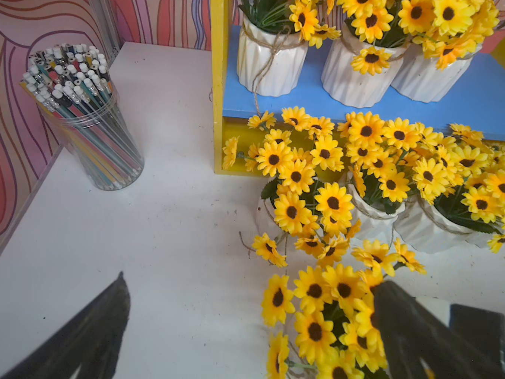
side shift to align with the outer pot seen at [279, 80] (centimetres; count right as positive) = 4
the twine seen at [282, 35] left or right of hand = right
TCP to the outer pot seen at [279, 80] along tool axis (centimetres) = 26
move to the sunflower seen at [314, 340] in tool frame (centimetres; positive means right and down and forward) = 5, 11, 4
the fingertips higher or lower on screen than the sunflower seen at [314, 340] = higher
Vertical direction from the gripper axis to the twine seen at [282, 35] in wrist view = up
